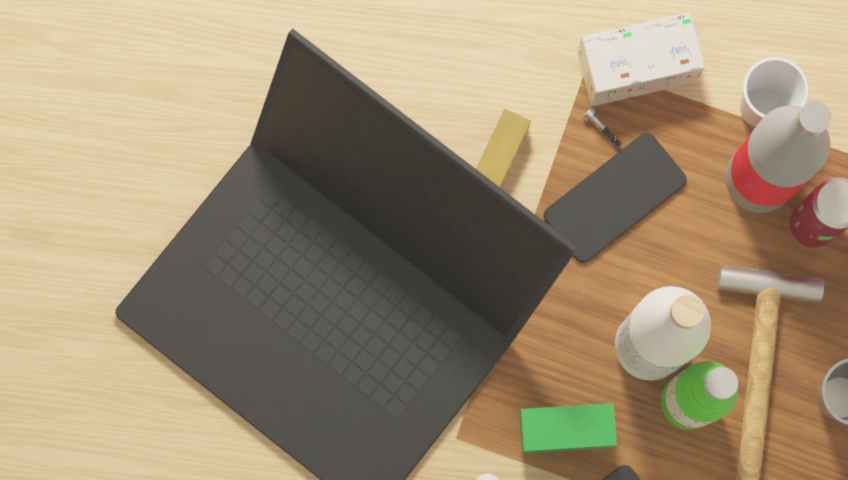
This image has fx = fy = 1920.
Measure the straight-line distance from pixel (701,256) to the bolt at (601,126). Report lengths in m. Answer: Just about 0.18 meters.
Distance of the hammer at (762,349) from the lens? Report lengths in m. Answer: It's roughly 2.03 meters from the lens.
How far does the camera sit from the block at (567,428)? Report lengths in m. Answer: Close to 2.00 meters.
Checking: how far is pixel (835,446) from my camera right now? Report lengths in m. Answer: Close to 2.04 meters.
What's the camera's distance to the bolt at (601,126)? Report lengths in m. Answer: 2.09 meters, roughly.
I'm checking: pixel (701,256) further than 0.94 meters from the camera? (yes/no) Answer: yes
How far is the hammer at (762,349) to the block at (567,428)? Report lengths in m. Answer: Roughly 0.23 meters.
